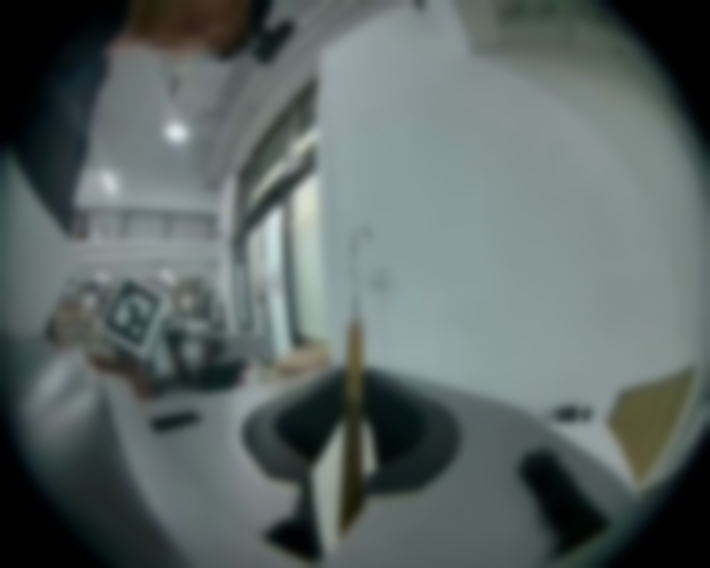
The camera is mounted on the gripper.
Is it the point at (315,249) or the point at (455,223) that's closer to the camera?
The point at (455,223).
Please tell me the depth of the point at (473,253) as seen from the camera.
Roughly 52.4 cm.
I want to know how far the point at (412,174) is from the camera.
Roughly 64.3 cm.
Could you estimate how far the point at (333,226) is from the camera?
Roughly 95.6 cm.
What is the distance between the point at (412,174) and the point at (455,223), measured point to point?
Roughly 30.2 cm.
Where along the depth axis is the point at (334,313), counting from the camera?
Roughly 95.7 cm.
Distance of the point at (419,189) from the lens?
Roughly 63.0 cm.
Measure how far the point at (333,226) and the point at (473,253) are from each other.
Roughly 74.4 cm.
